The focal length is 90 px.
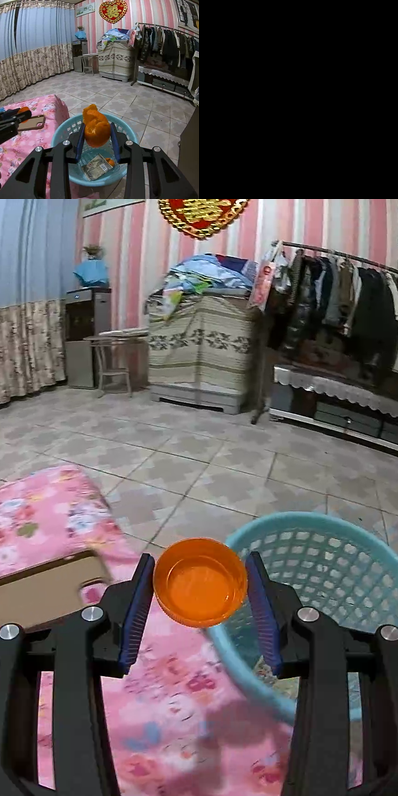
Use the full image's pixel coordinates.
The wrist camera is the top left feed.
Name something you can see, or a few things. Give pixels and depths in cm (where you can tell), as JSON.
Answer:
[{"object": "round turquoise plastic basket", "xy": [59, 134], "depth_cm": 26.5}, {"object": "tiled floor", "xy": [127, 104], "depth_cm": 129.2}, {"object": "larger peel", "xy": [97, 129], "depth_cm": 9.7}, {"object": "red heart ornament", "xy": [113, 10]}, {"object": "flat crumpled wrapper", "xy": [97, 168], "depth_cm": 33.7}]

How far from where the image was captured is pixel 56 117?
38.2 cm

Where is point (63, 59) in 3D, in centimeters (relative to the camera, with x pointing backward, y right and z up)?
(-263.3, -112.3, 127.0)

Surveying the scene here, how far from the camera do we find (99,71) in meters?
2.265

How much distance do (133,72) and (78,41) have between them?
6.034 ft

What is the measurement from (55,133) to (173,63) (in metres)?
1.837

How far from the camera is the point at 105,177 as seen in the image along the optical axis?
12.24 inches

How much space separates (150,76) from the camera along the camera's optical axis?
167.7cm

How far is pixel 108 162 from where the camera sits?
347 millimetres

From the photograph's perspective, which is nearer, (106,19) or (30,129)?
(30,129)

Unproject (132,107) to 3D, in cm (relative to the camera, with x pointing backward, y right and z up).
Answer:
(-122.7, 45.1, -10.4)

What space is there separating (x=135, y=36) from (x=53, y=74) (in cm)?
242.9

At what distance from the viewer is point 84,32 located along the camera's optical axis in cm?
241.7

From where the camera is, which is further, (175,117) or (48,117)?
(175,117)

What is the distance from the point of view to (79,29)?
2343 millimetres

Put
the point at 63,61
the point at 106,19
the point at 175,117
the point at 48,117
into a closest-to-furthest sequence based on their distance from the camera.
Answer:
the point at 48,117 < the point at 175,117 < the point at 106,19 < the point at 63,61

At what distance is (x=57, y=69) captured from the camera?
8.666ft

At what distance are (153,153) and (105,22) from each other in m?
2.870
